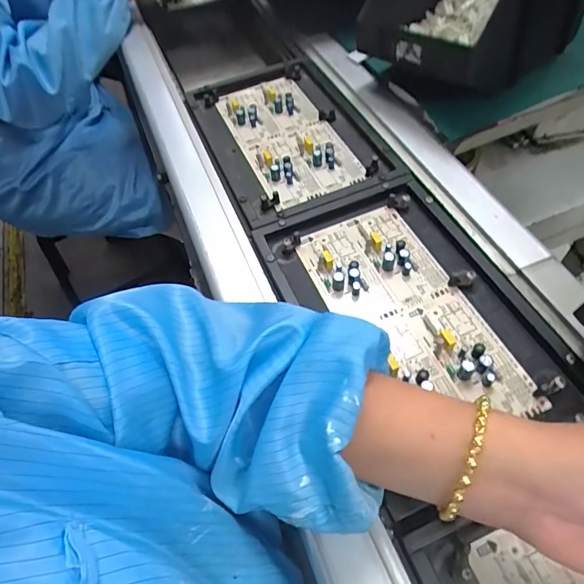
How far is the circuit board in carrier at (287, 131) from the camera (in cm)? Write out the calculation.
Edges: (235, 199), (380, 138)
Physical size ~ 18.4 cm
Size in the image = sqrt((380 - 235)**2 + (199 - 138)**2) = 157 px
Focal length ~ 430 px
Distance from the camera = focal length * physical size / size in the image = 430 * 18.4 / 157 = 50.4 cm
